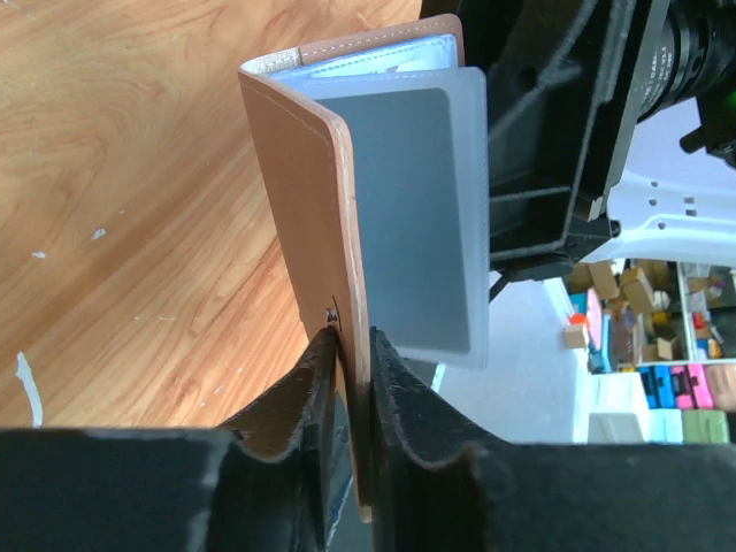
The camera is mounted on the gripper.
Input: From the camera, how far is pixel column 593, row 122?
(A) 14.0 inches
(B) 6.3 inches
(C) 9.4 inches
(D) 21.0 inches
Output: (B) 6.3 inches
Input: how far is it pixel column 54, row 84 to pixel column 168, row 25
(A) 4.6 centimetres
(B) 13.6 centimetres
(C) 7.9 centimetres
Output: (C) 7.9 centimetres
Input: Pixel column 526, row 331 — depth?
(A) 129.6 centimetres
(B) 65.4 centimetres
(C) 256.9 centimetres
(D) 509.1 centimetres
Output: (B) 65.4 centimetres
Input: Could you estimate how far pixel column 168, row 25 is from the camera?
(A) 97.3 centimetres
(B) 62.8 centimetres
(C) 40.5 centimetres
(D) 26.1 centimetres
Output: (D) 26.1 centimetres
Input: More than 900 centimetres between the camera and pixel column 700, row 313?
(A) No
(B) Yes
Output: (A) No
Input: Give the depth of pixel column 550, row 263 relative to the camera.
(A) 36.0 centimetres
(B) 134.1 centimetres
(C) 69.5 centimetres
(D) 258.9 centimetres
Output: (A) 36.0 centimetres
